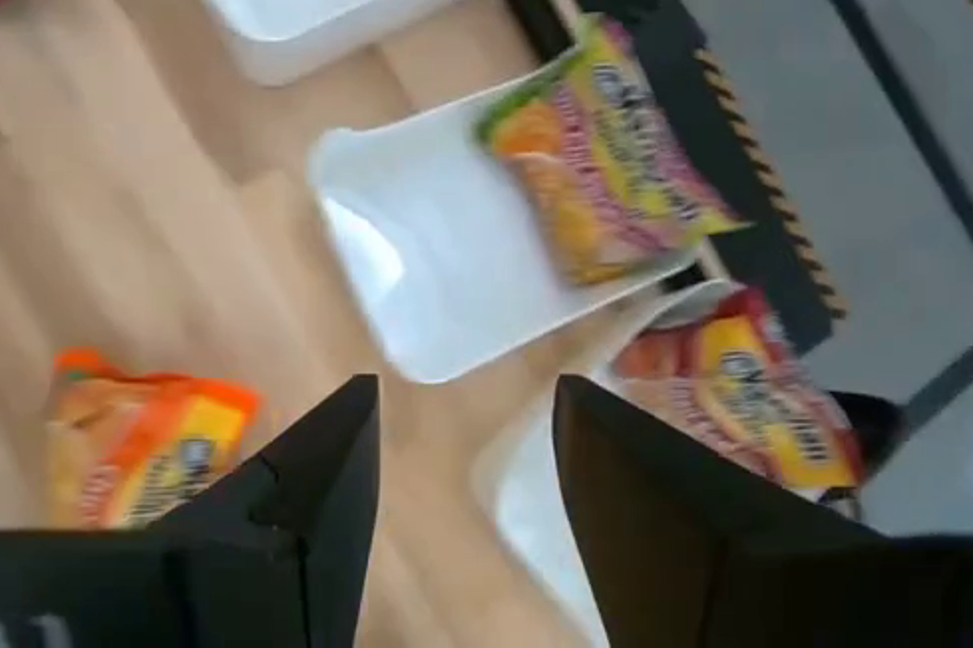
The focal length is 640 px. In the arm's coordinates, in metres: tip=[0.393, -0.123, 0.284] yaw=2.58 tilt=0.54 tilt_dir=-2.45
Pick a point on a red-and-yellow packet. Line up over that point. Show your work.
Red-and-yellow packet: pixel (146, 432)
Where the gripper would land: (337, 395)
Error right in the picture ≈ -0.101 m
Error up in the picture ≈ -0.018 m
Picture right, in the arm's axes = (cos(yaw), sin(yaw)) = (cos(2.58), sin(2.58)) = (-0.846, 0.533)
Picture up, in the arm's axes = (-sin(yaw), cos(yaw)) = (-0.533, -0.846)
Move = error right · picture right + error up · picture up = -0.101 · (-0.846, 0.533) + (-0.018) · (-0.533, -0.846) = (0.095, -0.039) m
New position = tip + move = (0.393, -0.123) + (0.095, -0.039) = (0.488, -0.162) m
Distance to move = √(0.095² + (-0.039)²) = 0.103 m
Lined up to begin with (within 0.02 m)? 0.103 ≥ 0.02, so no
